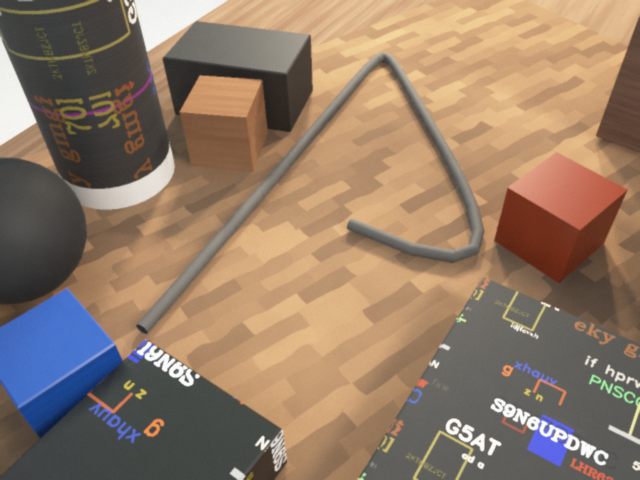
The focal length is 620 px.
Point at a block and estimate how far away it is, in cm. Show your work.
Location: (225, 122)
Endpoints: (220, 167), (227, 77)
Size in pixels = sqrt((227 - 220)**2 + (167 - 77)**2) = 90 px
True size ~ 5.3 cm
Distance from the camera = focal length * true size / size in pixels = 620 * 5.3 / 90 = 36.5 cm
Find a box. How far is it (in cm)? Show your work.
Location: (245, 61)
Endpoints: (164, 66), (312, 84)
Size in pixels = sqrt((312 - 164)**2 + (84 - 66)**2) = 149 px
True size ~ 9.4 cm
Distance from the camera = focal length * true size / size in pixels = 620 * 9.4 / 149 = 39.1 cm
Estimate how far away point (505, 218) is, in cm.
30.1
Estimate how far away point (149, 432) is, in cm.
21.6
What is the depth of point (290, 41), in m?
0.38
